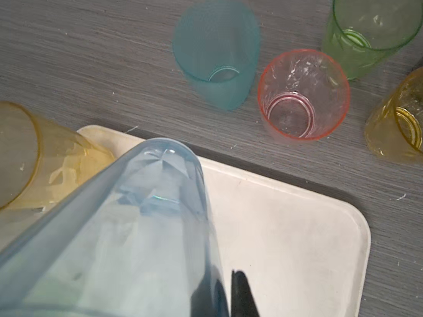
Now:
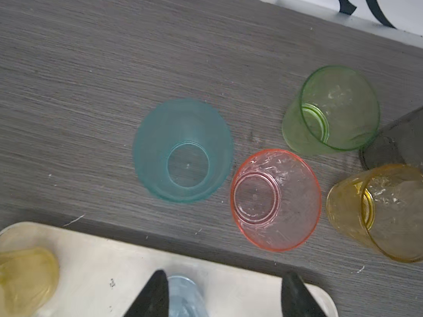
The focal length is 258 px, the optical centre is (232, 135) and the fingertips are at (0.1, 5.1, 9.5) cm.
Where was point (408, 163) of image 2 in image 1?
out of view
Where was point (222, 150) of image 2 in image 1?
[249, 48]
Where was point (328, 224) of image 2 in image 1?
[366, 149]
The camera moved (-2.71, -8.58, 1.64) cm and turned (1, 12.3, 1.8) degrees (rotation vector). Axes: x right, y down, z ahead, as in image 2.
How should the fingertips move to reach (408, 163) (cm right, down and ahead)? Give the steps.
Same point in image 1: out of view, so can't triangulate
Depth ≈ 26.3 cm
Right of the camera ≈ 18.0 cm
Down from the camera ≈ 2.7 cm
From the fingertips = (right, down, depth) − fingertips = (18.0, 2.7, 26.3) − (0.1, 5.1, 9.5) = (17.9, -2.4, 16.8) cm
Between the fingers? no
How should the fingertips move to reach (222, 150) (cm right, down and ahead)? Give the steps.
Same point in image 1: (249, 48)
Lens distortion: small
With the camera's turn undone = (249, 48) rotated by (-1, -12.3, -1.8) degrees = (191, 53)
Disparity in y = 53 − 150 = -97 px
Pixels from centre = 53 − 135 = -82 px
Depth = (focal length × move down − pixels from centre × move ahead) / disparity = (258 × (-8.58) − (-82) × 1.64) / (-97) = (-2213.64 − (-134.48)) / (-97) = -2079.16 / (-97) = 21.4 cm
Right of the camera = (x − centre x) × depth / focal length = (222 − 232) × 21.4 / 258 = -0.8 cm
Down from the camera = (y − centre y) × depth / focal length = (150 − 135) × 21.4 / 258 = 1.2 cm
From the fingertips = (right, down, depth) − fingertips = (-0.8, 1.2, 21.4) − (0.1, 5.1, 9.5) = (-0.9, -3.9, 11.9) cm
Between the fingers? no
